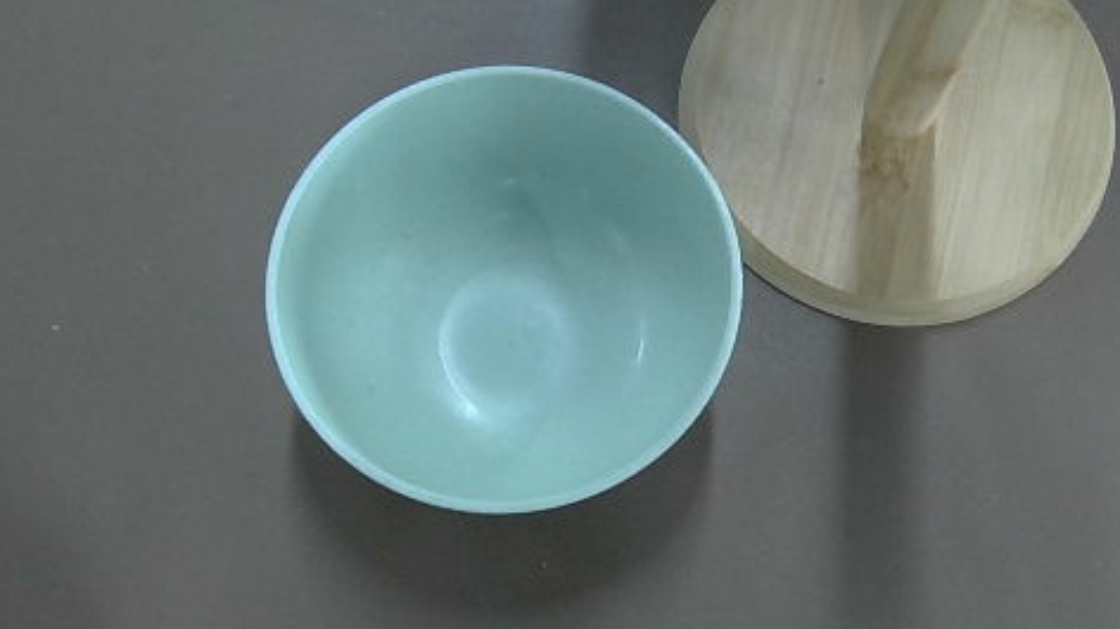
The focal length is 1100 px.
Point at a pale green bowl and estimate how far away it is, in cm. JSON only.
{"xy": [506, 264], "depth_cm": 36.3}
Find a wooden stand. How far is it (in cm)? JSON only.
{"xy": [895, 110], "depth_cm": 35.9}
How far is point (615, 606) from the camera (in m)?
0.348
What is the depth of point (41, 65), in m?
0.387
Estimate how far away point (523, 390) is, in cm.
35.5
